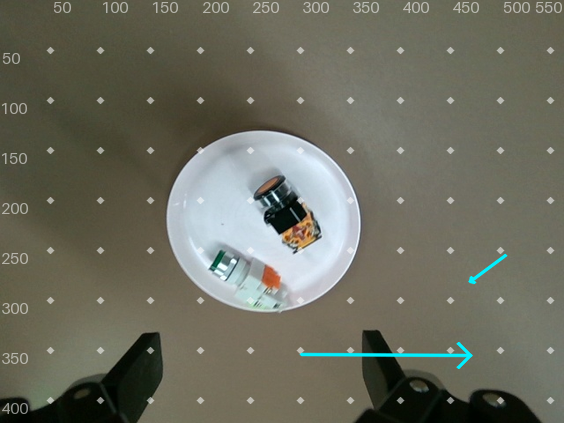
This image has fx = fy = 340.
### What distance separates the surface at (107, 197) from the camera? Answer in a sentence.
The camera's distance to the surface at (107, 197) comes out to 33.8 centimetres.

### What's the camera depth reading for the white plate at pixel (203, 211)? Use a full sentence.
The white plate at pixel (203, 211) has a depth from the camera of 33.6 centimetres.

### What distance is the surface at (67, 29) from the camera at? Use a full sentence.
Relative to the camera, the surface at (67, 29) sits at a depth of 29.0 centimetres.

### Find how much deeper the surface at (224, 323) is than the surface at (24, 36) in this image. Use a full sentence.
Taking the surface at (24, 36) as the reference, the surface at (224, 323) is farther away by 9.0 centimetres.

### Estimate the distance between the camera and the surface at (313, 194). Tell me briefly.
The surface at (313, 194) is at a depth of 32.6 centimetres.

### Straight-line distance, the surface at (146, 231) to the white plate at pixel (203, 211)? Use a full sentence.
Going straight from the surface at (146, 231) to the white plate at pixel (203, 211) covers 6.6 centimetres.

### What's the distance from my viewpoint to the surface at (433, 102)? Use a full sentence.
The distance between the lens and the surface at (433, 102) is 29.8 centimetres.

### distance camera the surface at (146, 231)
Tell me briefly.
The surface at (146, 231) is at a depth of 34.9 centimetres.

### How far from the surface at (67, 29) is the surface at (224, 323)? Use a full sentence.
The actual distance between the surface at (224, 323) and the surface at (67, 29) is close to 32.0 centimetres.

